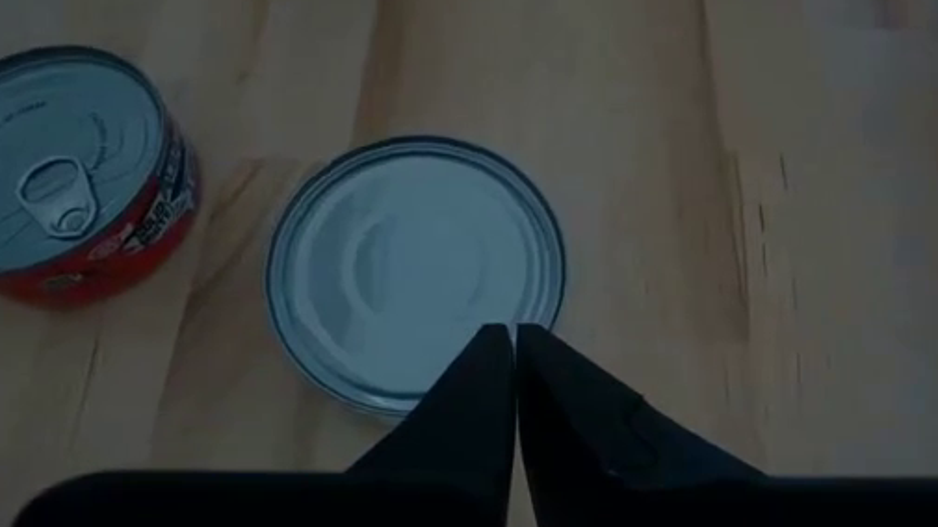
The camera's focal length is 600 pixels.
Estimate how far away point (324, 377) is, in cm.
15.9
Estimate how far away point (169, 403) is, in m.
0.187
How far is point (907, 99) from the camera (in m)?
0.230
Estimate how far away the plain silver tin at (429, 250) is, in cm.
17.0
